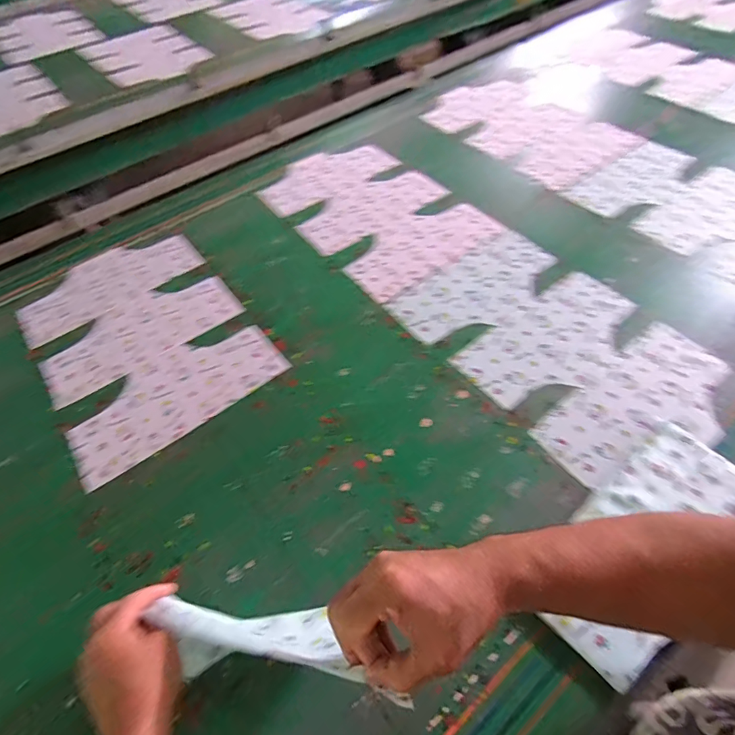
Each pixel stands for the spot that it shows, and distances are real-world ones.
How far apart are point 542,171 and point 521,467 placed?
0.767 metres

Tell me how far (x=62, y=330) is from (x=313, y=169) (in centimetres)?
67.0

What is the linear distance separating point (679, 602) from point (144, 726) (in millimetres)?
451

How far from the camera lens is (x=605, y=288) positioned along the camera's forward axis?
2.623ft

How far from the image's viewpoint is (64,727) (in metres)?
0.516

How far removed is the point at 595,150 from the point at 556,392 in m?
0.769

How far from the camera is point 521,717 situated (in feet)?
1.499

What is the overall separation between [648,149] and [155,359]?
121.6 centimetres

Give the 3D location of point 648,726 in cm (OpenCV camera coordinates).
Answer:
(23.9, 30.6, 37.0)

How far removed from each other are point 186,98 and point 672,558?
1.798 m

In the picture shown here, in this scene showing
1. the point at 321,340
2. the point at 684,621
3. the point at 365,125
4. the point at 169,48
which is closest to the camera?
the point at 684,621

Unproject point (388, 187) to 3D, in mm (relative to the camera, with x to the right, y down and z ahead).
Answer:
(50, -421, 1015)

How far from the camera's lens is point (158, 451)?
0.644m

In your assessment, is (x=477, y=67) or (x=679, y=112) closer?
(x=679, y=112)

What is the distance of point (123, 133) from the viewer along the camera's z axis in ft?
4.735

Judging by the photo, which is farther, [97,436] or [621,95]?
[621,95]

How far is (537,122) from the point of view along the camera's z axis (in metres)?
1.162

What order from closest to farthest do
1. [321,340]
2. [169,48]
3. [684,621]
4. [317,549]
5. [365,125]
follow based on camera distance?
[684,621]
[317,549]
[321,340]
[365,125]
[169,48]

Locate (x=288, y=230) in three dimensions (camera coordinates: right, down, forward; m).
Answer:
(-0.169, -0.293, 0.930)

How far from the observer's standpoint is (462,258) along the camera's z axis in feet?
2.826

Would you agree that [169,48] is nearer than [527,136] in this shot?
No

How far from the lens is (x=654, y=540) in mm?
343

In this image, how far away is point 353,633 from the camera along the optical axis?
32.0 centimetres
